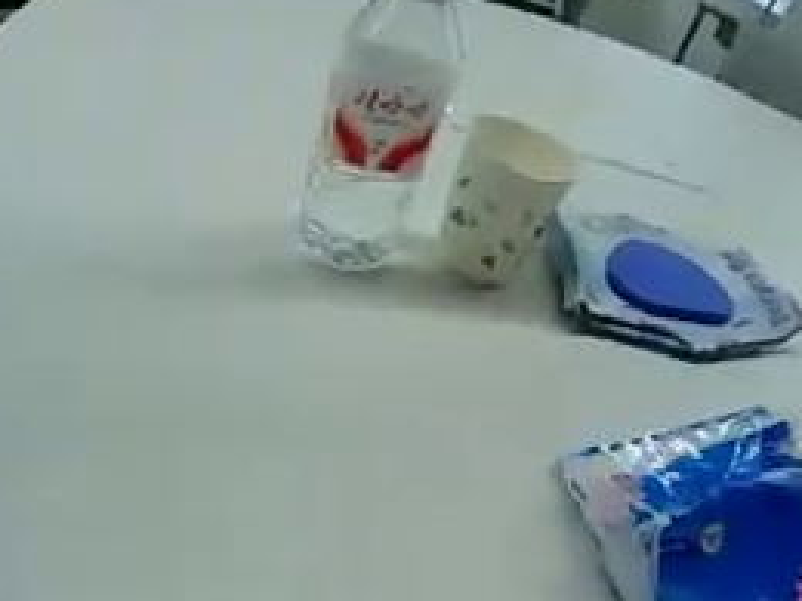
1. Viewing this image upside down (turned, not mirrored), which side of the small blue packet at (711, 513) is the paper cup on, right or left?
right
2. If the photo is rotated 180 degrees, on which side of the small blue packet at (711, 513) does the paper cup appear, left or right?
right
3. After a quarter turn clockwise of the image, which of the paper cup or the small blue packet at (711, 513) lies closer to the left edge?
the small blue packet
